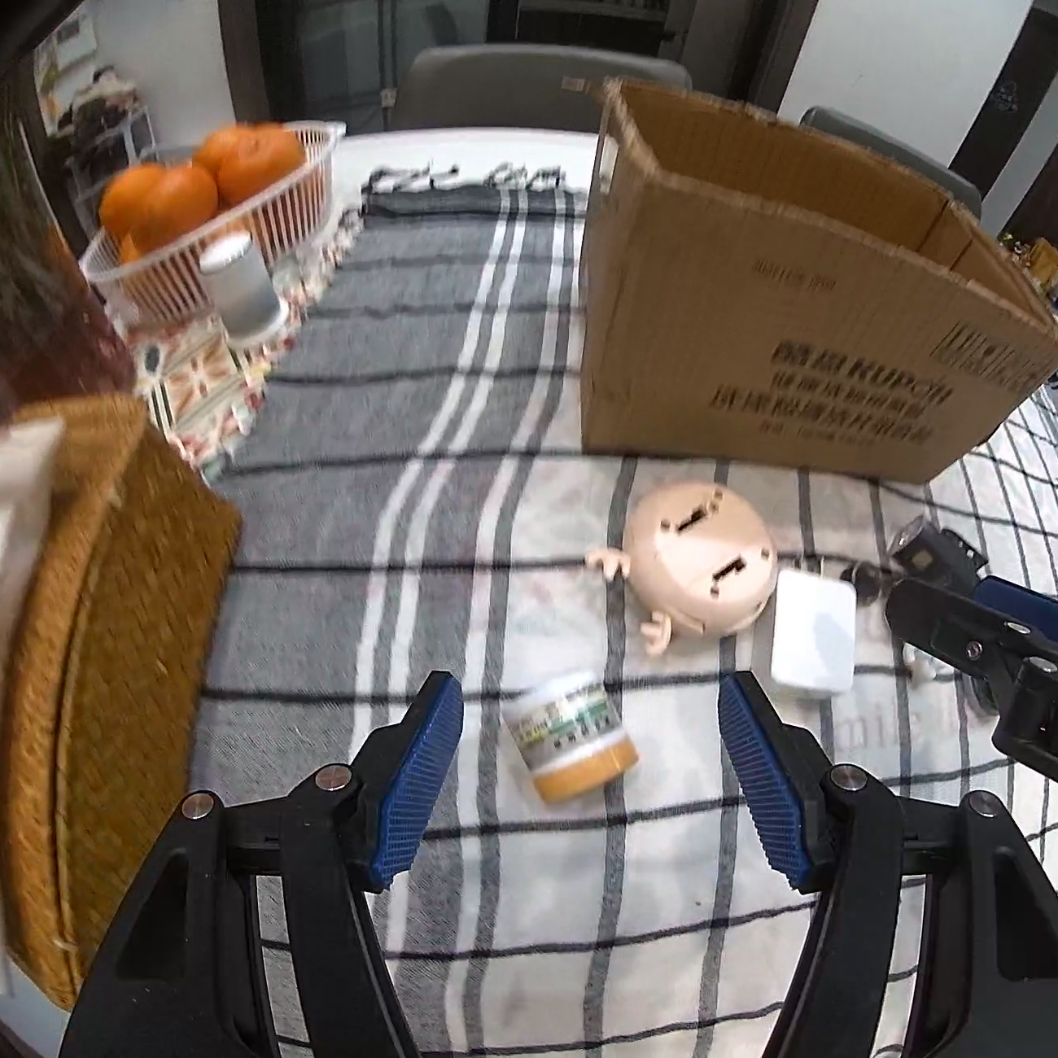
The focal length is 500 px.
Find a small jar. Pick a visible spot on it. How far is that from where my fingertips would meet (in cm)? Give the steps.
Where the fingertips would meet: pixel (589, 683), depth ≈ 13.1 cm
Small jar: pixel (569, 735), depth ≈ 16.2 cm
Ahead = object depth - fingertip depth = 16.2 - 13.1 = 3.1 cm
Right of the fingertips ≈ -0.7 cm
Down from the fingertips ≈ 2.7 cm
Distance = √(ahead² + right² + down²) = √(3.1² + (-0.7)² + 2.7²) = 4.2 cm
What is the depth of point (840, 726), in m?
0.213
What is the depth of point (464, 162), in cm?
38.8
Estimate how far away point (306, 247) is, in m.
0.306
